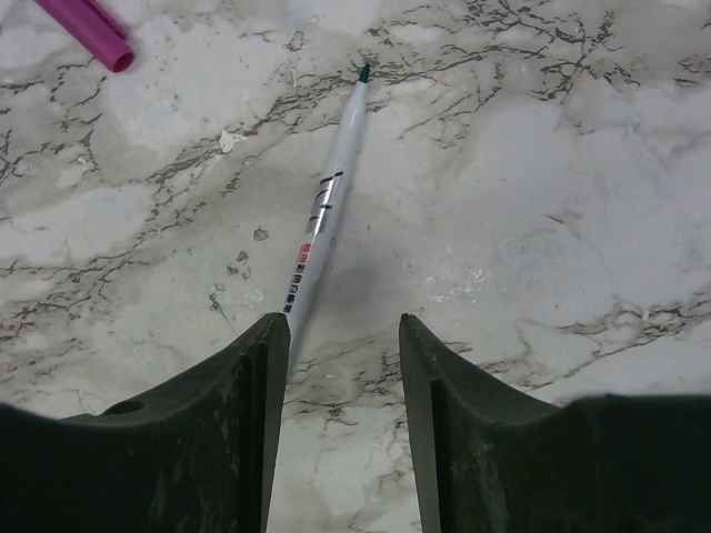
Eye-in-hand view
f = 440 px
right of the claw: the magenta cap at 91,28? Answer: No.
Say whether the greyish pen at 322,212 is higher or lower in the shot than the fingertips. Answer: Higher.
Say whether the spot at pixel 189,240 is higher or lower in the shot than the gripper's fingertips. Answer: Higher.
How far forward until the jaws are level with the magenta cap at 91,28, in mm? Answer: Roughly 75 millimeters.
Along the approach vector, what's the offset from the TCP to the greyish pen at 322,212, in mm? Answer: Roughly 40 millimeters.
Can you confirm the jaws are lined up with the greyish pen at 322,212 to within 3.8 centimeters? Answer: Yes.
